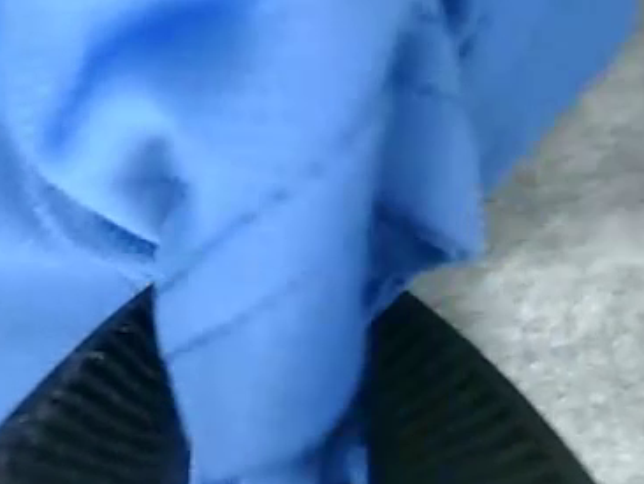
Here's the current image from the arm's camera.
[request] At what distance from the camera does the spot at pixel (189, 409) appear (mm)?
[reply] 107 mm
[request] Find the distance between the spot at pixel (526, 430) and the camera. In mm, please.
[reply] 96 mm
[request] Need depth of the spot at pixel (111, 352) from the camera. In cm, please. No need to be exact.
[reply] 11 cm
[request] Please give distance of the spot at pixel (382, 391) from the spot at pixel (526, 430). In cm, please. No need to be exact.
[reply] 2 cm
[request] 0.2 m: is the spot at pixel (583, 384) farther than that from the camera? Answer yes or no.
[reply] no
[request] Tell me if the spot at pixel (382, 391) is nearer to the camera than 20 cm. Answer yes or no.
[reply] yes
